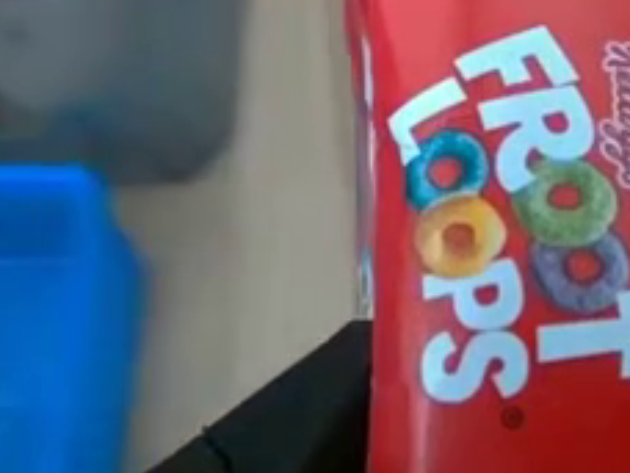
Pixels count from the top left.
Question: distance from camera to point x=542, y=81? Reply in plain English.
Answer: The camera sees point x=542, y=81 at a depth of 7.0 centimetres.

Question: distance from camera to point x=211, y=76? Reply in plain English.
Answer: The camera sees point x=211, y=76 at a depth of 29.3 centimetres.

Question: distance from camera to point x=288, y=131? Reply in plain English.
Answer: The camera sees point x=288, y=131 at a depth of 31.2 centimetres.

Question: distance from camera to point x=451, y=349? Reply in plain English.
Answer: The camera sees point x=451, y=349 at a depth of 6.7 centimetres.

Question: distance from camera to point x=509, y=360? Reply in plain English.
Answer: The camera sees point x=509, y=360 at a depth of 6.6 centimetres.

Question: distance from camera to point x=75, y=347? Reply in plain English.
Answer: The camera sees point x=75, y=347 at a depth of 25.5 centimetres.

